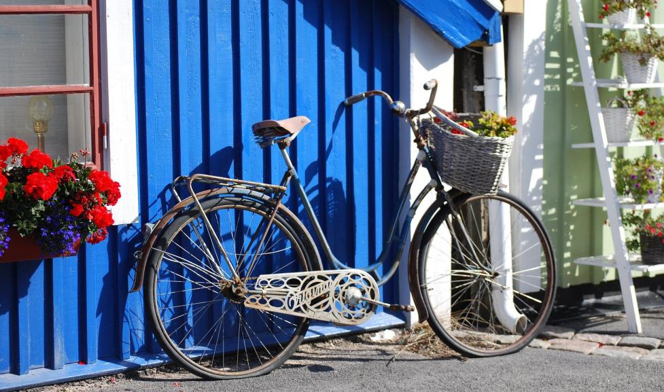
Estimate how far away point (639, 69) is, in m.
5.574
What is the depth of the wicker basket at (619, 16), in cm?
558.4
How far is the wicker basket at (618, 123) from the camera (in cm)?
558.6
